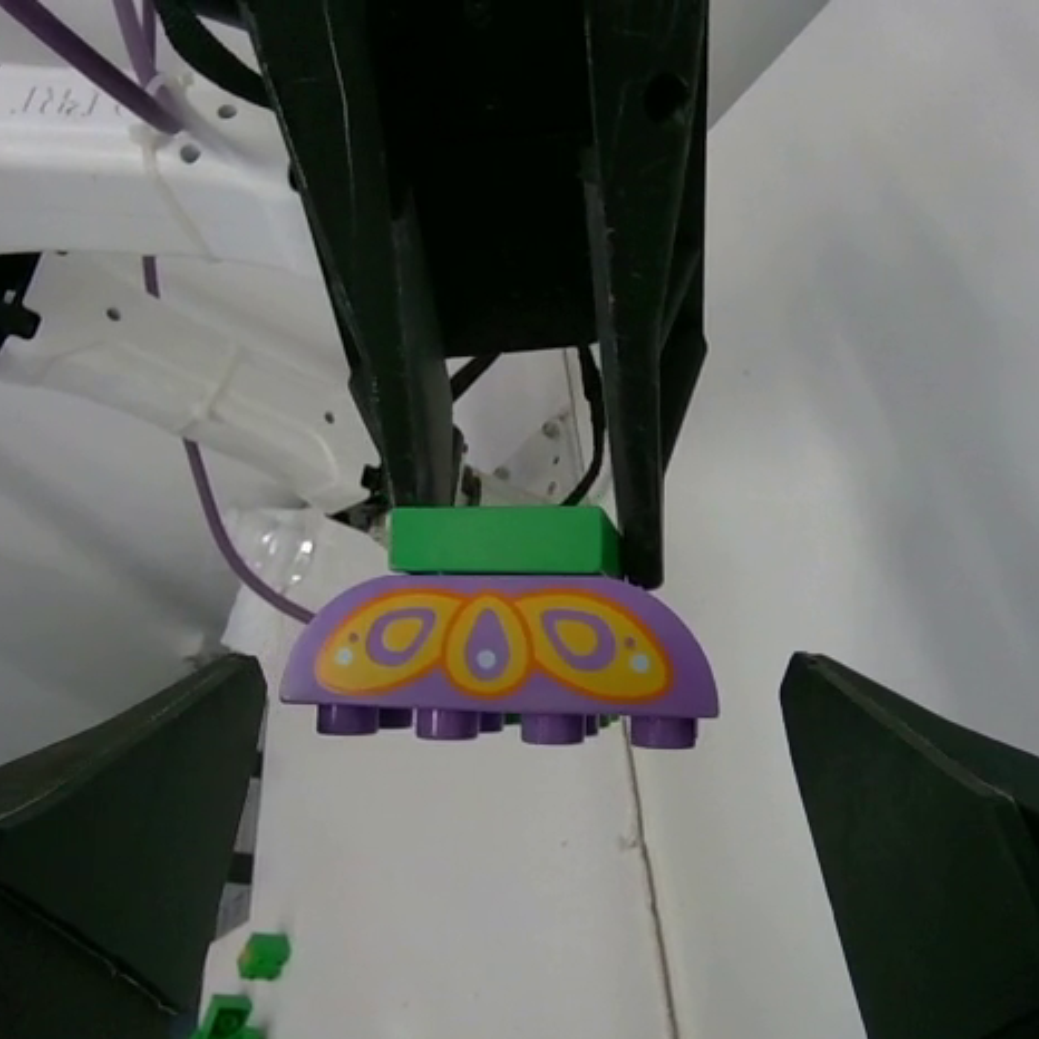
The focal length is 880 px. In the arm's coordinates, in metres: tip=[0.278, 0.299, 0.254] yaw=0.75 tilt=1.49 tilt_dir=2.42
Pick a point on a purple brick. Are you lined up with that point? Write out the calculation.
Purple brick: at (496, 647)
Spot straight below the gripper: (521, 673)
Error right in the picture ≈ 0.018 m (measured in the arm's xy plane; from this camera angle, the point appears left of the landing spot)
Error up in the picture ≈ -0.009 m (measured in the arm's xy plane; from this camera angle, the point appears above the landing spot)
Picture right, in the arm's axes = (cos(yaw), sin(yaw)) = (cos(0.75), sin(0.75)) = (0.732, 0.682)
Picture up, in the arm's axes = (-sin(yaw), cos(yaw)) = (-0.682, 0.732)
Move = error right × picture right + error up × picture up = 0.018 × (0.732, 0.682) + (-0.009) × (-0.682, 0.732) = (0.019, 0.006) m
New position = tip + move = (0.278, 0.299) + (0.019, 0.006) = (0.297, 0.305) m
Distance to move = √(0.019² + 0.006²) = 0.01992 m
Lined up (within 0.02 m)? 0.01992 < 0.02, so yes
